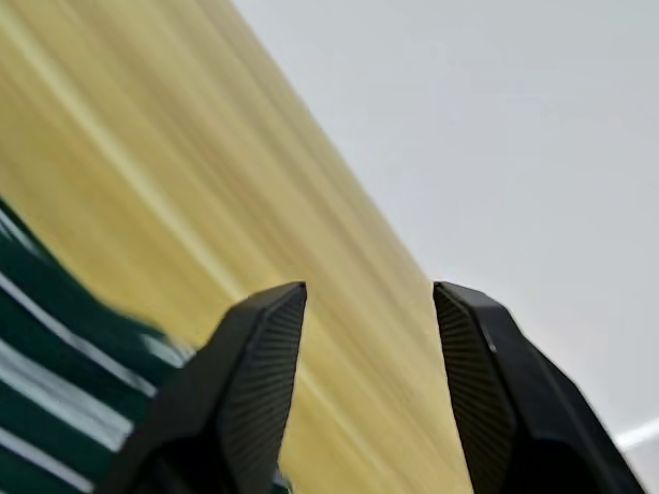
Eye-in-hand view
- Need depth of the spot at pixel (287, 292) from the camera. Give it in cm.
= 8.5
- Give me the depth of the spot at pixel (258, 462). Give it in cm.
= 6.5
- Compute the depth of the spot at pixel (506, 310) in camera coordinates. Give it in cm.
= 6.9
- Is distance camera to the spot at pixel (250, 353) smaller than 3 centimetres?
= No
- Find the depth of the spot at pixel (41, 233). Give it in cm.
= 18.3
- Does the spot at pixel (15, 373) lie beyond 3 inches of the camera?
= Yes
